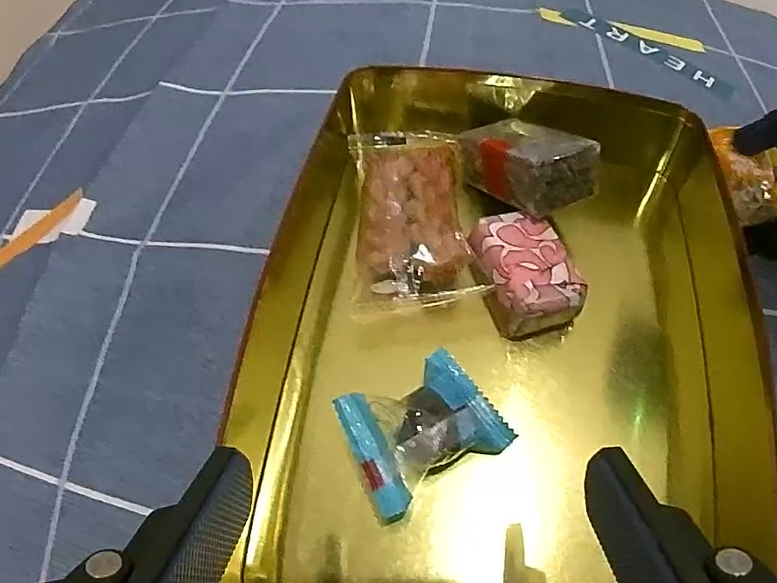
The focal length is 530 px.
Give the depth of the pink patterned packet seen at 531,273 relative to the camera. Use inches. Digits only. 8.0
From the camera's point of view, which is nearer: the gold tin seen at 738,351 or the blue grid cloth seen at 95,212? gold tin
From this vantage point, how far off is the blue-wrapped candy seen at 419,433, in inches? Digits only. 6.8
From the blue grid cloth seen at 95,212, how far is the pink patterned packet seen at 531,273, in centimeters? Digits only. 23.3
